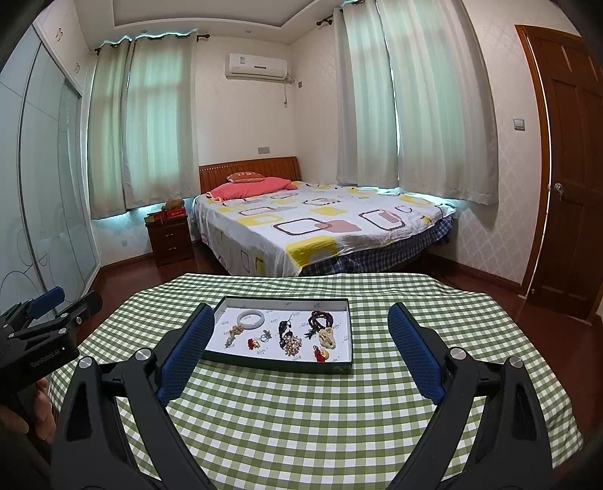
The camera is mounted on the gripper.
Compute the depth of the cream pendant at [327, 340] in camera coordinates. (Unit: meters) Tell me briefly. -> Looks like 0.457m.
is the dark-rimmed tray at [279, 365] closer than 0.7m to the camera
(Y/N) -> Y
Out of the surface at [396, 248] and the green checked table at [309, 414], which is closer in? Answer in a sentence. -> The green checked table at [309, 414] is nearer.
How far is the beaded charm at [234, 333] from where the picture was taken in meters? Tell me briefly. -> Close to 0.496m.
